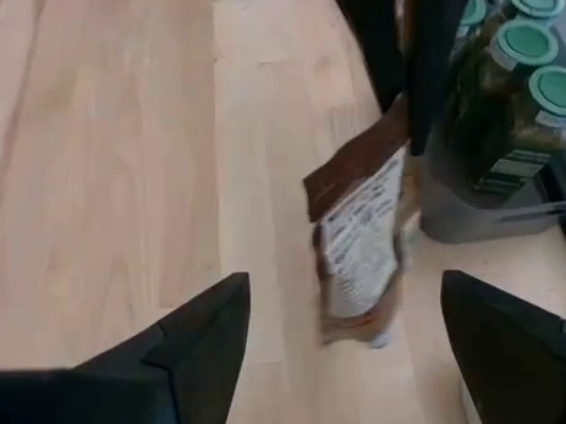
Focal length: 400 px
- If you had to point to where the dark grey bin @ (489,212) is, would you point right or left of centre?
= right
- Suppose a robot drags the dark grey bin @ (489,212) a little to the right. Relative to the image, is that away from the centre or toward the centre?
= away from the centre
